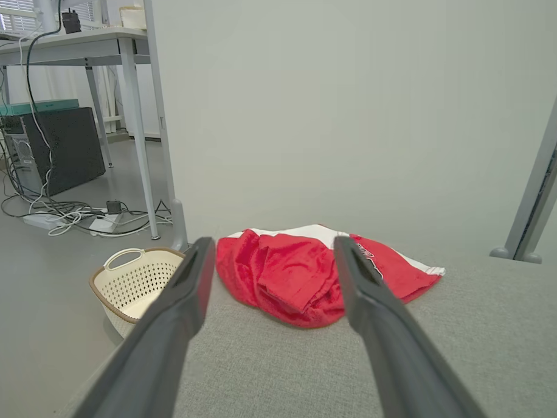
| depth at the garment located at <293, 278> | 32.7 cm |
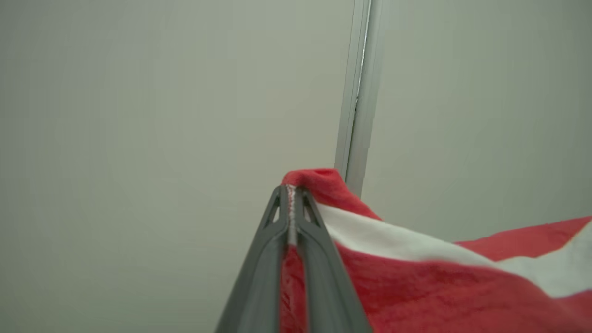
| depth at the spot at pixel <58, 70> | 37.4 cm |
